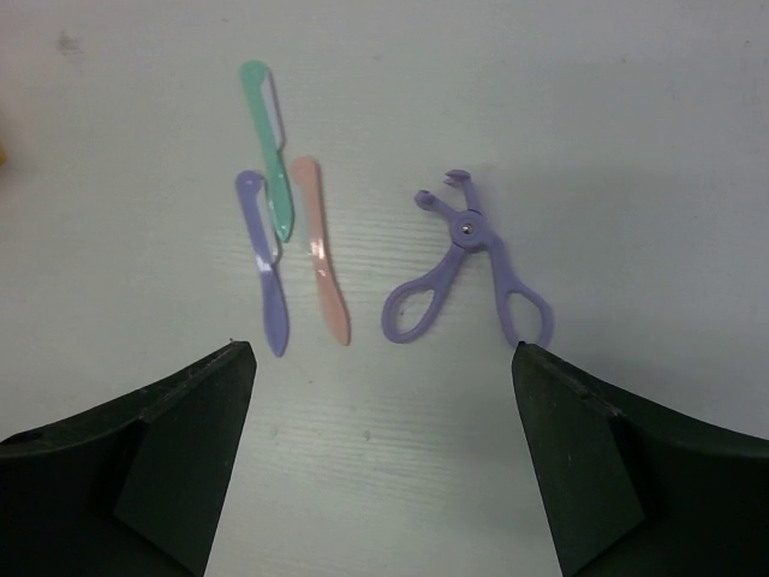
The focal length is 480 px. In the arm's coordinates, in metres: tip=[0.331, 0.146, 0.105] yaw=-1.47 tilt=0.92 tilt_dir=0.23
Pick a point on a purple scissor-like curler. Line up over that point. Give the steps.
Purple scissor-like curler: pixel (468, 230)
Spot straight below the gripper: (416, 337)
Error right in the picture ~ 0.027 m
Error up in the picture ~ 0.053 m
Picture right, in the arm's axes = (cos(yaw), sin(yaw)) = (cos(-1.47), sin(-1.47)) = (0.101, -0.995)
Picture up, in the arm's axes = (-sin(yaw), cos(yaw)) = (0.995, 0.101)
Move = error right * picture right + error up * picture up = 0.027 * (0.101, -0.995) + 0.053 * (0.995, 0.101) = (0.055, -0.022) m
New position = tip + move = (0.331, 0.146) + (0.055, -0.022) = (0.386, 0.124) m
Distance to move = sqrt(0.055**2 + (-0.022)**2) = 0.059 m
Lined up before moving (within 0.02 m)? 0.059 >= 0.02, so no
